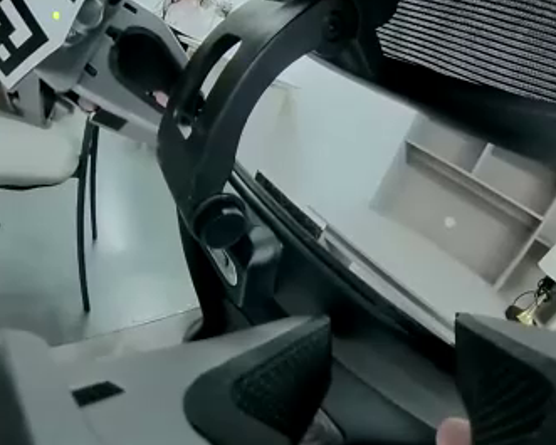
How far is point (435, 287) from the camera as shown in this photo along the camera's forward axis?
0.667 m

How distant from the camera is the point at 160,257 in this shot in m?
1.103

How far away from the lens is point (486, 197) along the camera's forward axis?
2.391 ft

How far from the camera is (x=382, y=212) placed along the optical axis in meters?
1.069

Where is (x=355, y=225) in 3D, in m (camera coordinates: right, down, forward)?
(0.267, 0.015, 0.877)

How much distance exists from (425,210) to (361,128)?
1.568 ft

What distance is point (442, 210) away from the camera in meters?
0.891

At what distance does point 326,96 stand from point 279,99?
0.267 m

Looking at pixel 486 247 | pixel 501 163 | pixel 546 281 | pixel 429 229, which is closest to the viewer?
pixel 546 281

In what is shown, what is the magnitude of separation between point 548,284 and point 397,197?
70.6 cm

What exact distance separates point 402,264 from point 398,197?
0.406 m

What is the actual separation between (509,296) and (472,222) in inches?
12.97

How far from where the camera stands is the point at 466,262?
2.715ft

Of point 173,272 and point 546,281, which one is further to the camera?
point 173,272

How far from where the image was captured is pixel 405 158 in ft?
3.150

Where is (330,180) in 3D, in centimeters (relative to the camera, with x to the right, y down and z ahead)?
(25.1, -21.0, 125.7)

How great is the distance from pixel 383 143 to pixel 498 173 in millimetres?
499

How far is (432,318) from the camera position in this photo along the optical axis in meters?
0.595

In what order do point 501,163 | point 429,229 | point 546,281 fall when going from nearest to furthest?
point 546,281 < point 501,163 < point 429,229

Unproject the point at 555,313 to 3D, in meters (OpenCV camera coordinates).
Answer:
(0.922, 0.378, 0.522)

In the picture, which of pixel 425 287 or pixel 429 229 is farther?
pixel 429 229

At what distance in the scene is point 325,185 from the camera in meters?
1.290

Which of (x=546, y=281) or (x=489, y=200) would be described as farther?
(x=489, y=200)
